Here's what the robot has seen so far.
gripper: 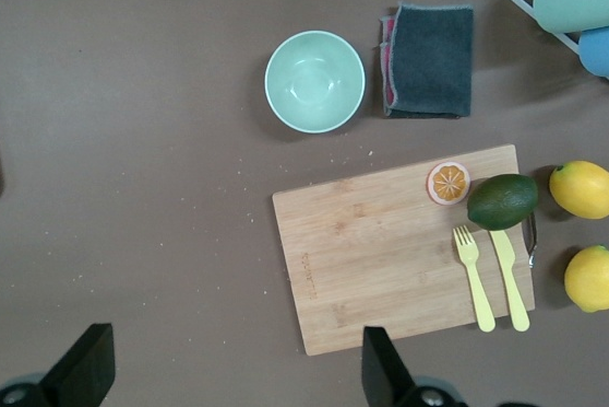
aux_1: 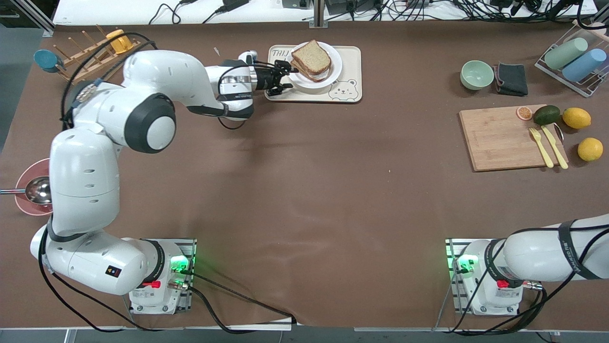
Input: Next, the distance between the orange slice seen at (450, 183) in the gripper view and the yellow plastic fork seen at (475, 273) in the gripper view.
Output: 133 millimeters.
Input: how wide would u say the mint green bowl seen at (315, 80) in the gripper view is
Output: 121 millimeters.
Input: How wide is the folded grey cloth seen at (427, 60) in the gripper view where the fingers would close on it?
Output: 118 millimeters.
